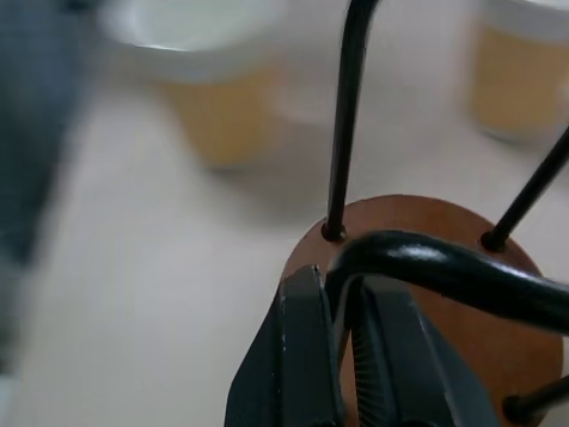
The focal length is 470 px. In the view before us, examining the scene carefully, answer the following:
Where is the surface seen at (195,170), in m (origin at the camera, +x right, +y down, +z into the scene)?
(-0.047, -0.023, 0.255)

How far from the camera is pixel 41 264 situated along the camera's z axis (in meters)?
0.23

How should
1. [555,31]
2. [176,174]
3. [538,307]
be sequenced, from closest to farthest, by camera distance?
[538,307]
[555,31]
[176,174]

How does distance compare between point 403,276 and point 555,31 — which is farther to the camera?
point 555,31

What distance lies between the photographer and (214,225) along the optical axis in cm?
23.4

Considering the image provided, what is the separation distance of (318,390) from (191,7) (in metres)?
0.20

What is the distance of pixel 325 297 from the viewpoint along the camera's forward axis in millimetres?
79

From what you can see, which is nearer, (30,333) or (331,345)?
(331,345)

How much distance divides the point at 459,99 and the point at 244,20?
134 mm

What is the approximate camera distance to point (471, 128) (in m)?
0.26

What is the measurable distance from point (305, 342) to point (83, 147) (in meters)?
0.24

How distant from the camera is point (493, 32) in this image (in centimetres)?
22.6

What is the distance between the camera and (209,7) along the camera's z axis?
0.21 m

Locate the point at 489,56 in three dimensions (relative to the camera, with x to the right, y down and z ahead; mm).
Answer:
(103, -78, 236)

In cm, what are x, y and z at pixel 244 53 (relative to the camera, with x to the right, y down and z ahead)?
(-1.7, -6.8, 20.1)

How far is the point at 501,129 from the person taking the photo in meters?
0.25

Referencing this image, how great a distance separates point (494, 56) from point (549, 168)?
4.85 inches

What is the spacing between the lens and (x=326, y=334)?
70 mm

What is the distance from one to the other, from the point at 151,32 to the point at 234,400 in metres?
0.18

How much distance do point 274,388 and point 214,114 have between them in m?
0.18

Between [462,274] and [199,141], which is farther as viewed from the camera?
[199,141]

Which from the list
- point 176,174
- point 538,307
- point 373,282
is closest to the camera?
point 538,307

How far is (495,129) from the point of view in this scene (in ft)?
0.84
